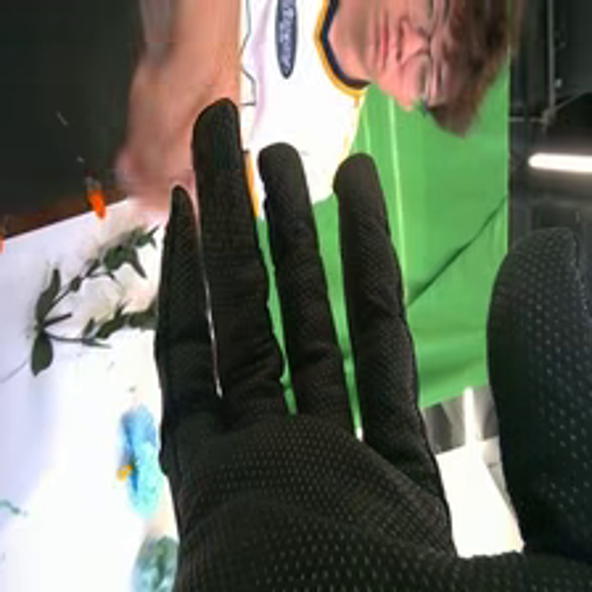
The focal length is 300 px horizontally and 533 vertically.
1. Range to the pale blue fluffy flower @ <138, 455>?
Roughly 21.2 cm
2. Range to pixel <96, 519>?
Roughly 18.7 cm
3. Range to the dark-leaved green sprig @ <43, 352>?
Roughly 16.7 cm
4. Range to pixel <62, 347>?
Roughly 17.8 cm
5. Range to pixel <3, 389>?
Roughly 14.7 cm
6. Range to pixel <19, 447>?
Roughly 15.1 cm
